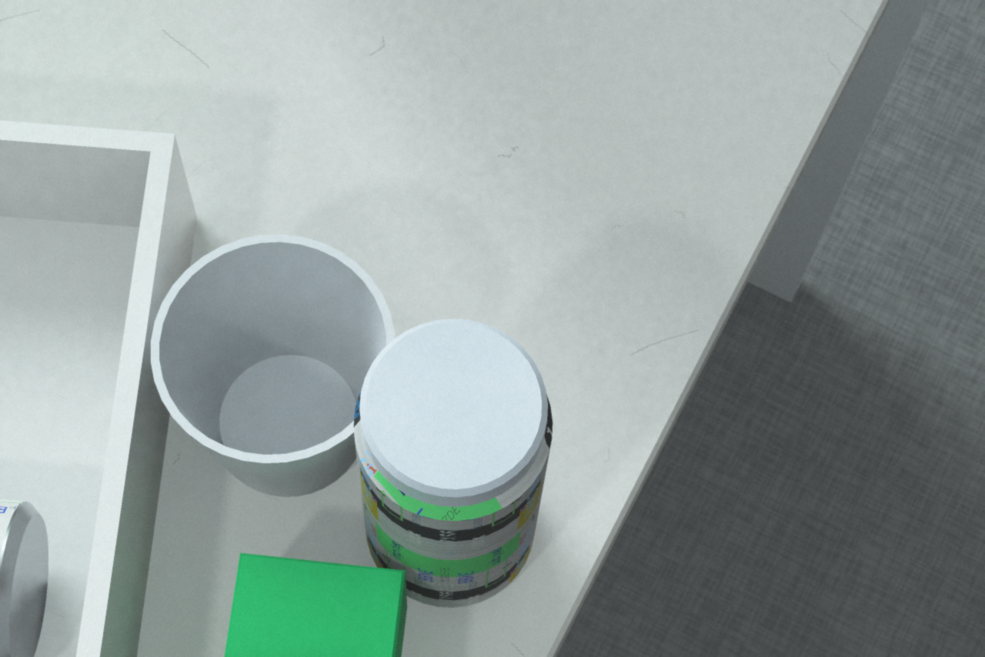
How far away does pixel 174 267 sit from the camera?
0.763 metres

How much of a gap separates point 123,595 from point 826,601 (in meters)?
0.861

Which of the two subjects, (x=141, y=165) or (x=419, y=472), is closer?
(x=419, y=472)

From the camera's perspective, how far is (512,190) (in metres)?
0.818

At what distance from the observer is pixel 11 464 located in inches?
30.23

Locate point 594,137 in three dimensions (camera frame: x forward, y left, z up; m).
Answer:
(0.828, -0.042, 0.079)

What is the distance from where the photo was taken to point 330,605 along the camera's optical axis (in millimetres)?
696

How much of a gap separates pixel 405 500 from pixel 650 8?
302 mm

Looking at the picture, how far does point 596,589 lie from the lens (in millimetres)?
1473

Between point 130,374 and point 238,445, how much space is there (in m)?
0.078

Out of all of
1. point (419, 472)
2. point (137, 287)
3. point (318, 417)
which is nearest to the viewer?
point (419, 472)

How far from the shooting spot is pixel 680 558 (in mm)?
1483

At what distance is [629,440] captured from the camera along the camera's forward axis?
781mm

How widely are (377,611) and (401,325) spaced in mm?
141

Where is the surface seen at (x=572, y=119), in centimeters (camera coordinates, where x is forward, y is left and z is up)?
(83.0, -3.3, 8.7)

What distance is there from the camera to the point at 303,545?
763 millimetres

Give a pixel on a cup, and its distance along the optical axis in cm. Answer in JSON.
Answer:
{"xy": [271, 358], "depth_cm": 78.5}

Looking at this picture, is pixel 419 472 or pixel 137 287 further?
pixel 137 287
